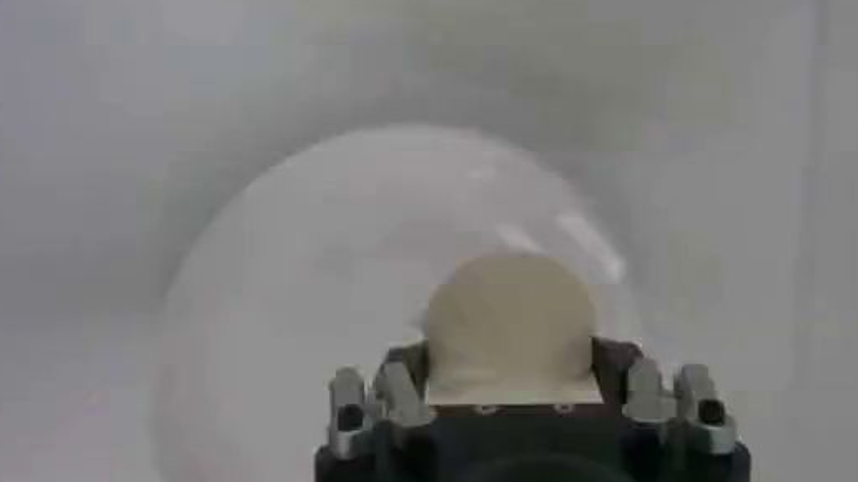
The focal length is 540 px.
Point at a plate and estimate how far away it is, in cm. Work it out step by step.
Pixel: (268, 328)
Endpoints: (157, 418), (572, 189)
Size in pixels = √((572 − 157)² + (418 − 189)²) = 474 px
Physical size ≈ 27.9 cm
Depth = focal length × physical size ÷ size in pixels = 540 × 27.9 ÷ 474 = 31.8 cm
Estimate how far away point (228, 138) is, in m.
0.322
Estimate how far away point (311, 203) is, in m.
0.325
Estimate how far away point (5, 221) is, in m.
0.287
